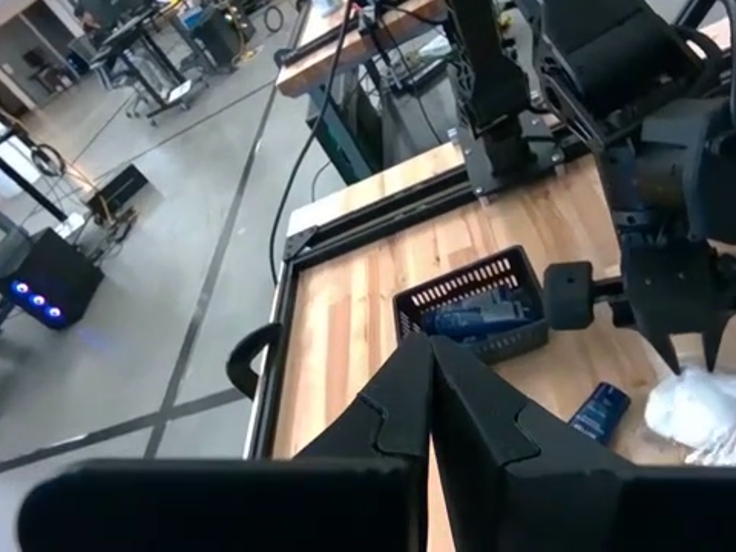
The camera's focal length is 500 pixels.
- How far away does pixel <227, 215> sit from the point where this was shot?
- 342.7 cm.
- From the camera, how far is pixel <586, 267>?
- 40.2 cm.
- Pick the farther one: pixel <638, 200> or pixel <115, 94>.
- Pixel <115, 94>.
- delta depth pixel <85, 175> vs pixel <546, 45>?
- 485.8 cm.
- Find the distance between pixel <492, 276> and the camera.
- 55.2 cm.
